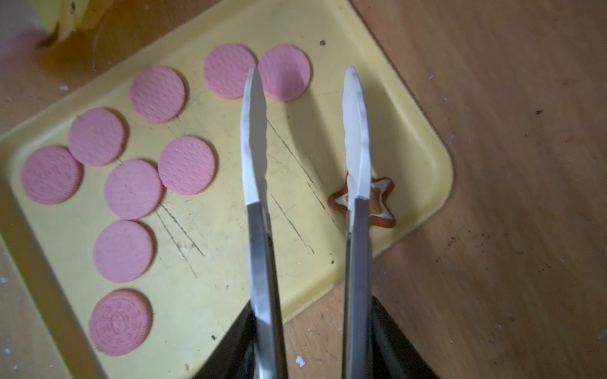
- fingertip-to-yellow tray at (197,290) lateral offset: 8.5 cm to the left.
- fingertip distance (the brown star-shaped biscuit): 8.9 cm.
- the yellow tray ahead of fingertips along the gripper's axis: 4.9 cm.
